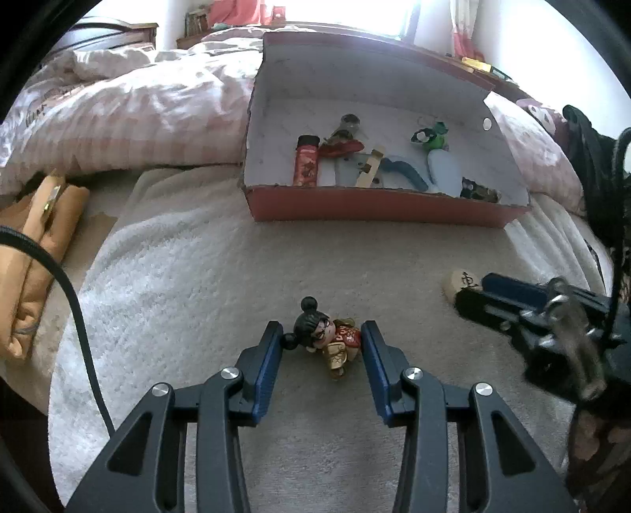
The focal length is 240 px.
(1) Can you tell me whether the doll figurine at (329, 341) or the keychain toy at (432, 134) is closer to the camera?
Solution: the doll figurine
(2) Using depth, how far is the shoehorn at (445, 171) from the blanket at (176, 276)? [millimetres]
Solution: 261 millimetres
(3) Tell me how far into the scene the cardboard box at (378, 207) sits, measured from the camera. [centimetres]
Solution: 17.6 centimetres
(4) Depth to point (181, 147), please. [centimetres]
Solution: 20.3 centimetres
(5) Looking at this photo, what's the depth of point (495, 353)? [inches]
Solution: 5.1 inches
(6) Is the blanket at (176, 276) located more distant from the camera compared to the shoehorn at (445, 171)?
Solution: nope
